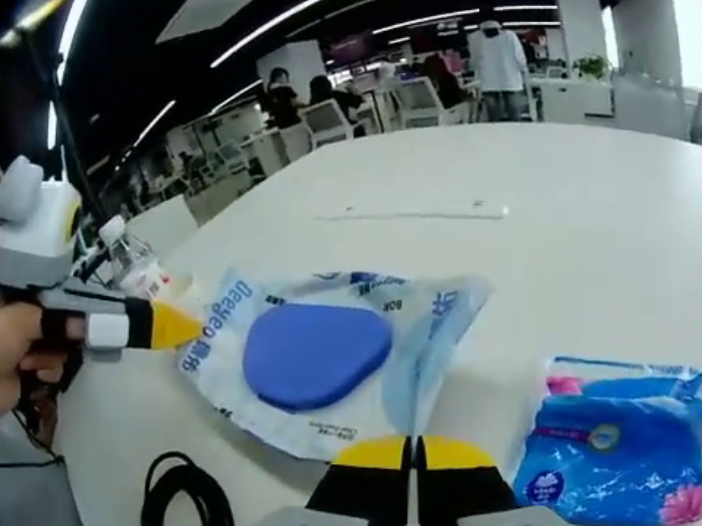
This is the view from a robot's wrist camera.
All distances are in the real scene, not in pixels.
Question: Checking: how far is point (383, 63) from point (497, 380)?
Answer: 3647 mm

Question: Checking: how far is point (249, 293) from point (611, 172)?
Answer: 539 mm

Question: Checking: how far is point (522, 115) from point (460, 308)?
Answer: 2727 mm

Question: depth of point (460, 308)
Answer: 143 mm

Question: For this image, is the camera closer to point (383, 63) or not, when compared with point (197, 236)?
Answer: No

